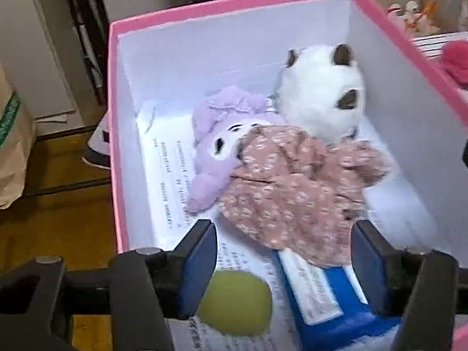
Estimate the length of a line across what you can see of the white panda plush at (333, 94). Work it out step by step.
Actual span ≈ 6.9 cm
Endpoints: (277, 94), (364, 94)
Apparent span = 364 − 277 = 87 px
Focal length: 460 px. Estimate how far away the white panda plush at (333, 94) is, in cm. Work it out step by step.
Distance = focal length × actual span / apparent span = 460 × 6.9 / 87 = 36.5 cm
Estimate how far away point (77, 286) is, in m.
0.087
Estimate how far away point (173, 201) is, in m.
0.342
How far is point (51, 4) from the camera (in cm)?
111.3
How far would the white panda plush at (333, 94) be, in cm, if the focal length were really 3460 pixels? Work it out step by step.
Distance = focal length × actual span / apparent span = 3460 × 6.9 / 87 = 274.4 cm
